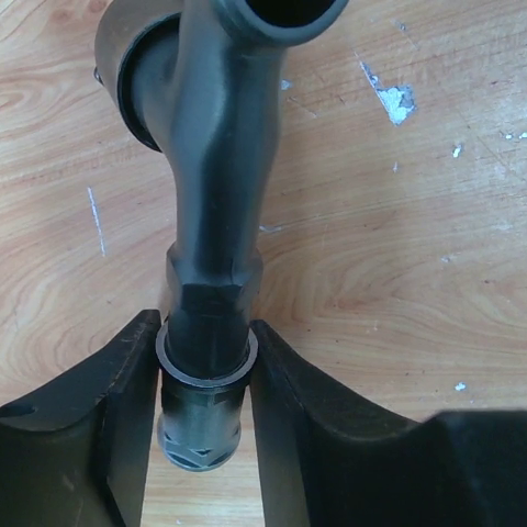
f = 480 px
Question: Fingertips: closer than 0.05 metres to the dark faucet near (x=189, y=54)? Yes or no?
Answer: no

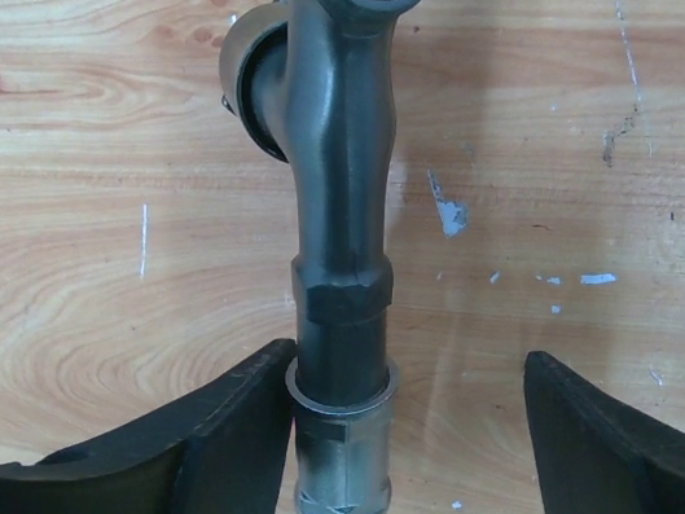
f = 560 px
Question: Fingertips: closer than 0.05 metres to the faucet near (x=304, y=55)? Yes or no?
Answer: no

